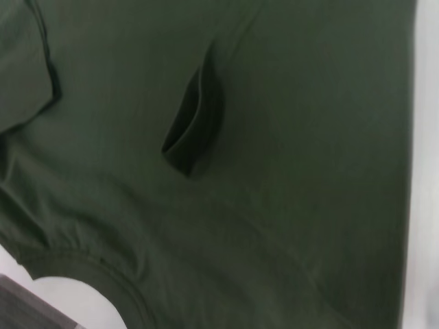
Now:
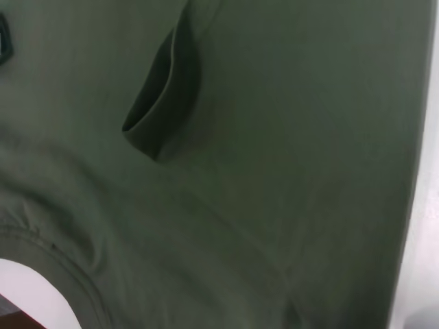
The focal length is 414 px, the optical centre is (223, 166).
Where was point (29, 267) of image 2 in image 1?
[80, 281]
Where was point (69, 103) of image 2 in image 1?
[113, 135]
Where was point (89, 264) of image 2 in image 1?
[134, 273]
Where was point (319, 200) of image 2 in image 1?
[328, 199]
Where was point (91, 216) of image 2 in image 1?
[134, 231]
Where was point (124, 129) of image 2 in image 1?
[163, 151]
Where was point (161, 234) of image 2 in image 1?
[196, 240]
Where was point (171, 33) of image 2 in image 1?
[197, 72]
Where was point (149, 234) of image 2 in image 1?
[186, 242]
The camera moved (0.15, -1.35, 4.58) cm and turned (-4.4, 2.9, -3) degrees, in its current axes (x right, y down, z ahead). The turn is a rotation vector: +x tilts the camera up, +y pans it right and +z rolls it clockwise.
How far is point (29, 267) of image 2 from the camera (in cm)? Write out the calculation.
Same point in image 1: (80, 281)
Lens distortion: small
Corrected for the turn = (80, 281) rotated by (4.4, -2.9, 3) degrees = (54, 241)
Shift in y = 241 - 267 = -26 px
Pixels from centre = 241 - 166 = 75 px
Depth = (focal length * move down - pixels from centre * move ahead) / shift = (414 * (-1.35) - 75 * 4.58) / (-26) = (-558.9 - 343.5) / (-26) = -902.4 / (-26) = 34.7 cm
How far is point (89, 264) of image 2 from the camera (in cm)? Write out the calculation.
Same point in image 1: (134, 273)
Lens distortion: small
Corrected for the turn = (134, 273) rotated by (4.4, -2.9, 3) degrees = (109, 236)
Shift in y = 236 - 264 = -28 px
Pixels from centre = 236 - 166 = 70 px
Depth = (focal length * move down - pixels from centre * move ahead) / shift = (414 * (-1.35) - 70 * 4.58) / (-28) = (-558.9 - 320.6) / (-28) = -879.5 / (-28) = 31.4 cm
